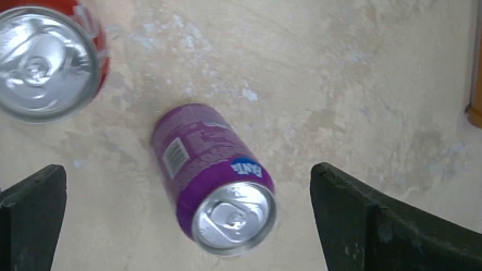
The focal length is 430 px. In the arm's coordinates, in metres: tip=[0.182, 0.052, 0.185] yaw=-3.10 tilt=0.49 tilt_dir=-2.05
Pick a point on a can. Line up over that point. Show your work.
Can: pixel (221, 191)
Where the gripper would land: (125, 35)
Error right in the image ≈ 0.036 m
Error up in the image ≈ -0.064 m
Image right, in the arm's axes = (cos(yaw), sin(yaw)) = (cos(-3.10), sin(-3.10)) = (-0.999, -0.042)
Image up, in the arm's axes = (-sin(yaw), cos(yaw)) = (0.042, -0.999)
Move = error right × image right + error up × image up = 0.036 × (-0.999, -0.042) + (-0.064) × (0.042, -0.999) = (-0.039, 0.062) m
Goal = tip + move = (0.182, 0.052) + (-0.039, 0.062) = (0.143, 0.114) m
Length of the move = √((-0.039)² + 0.062²) = 0.073 m
Lined up already (within 0.02 m)? 0.073 ≥ 0.02, so no
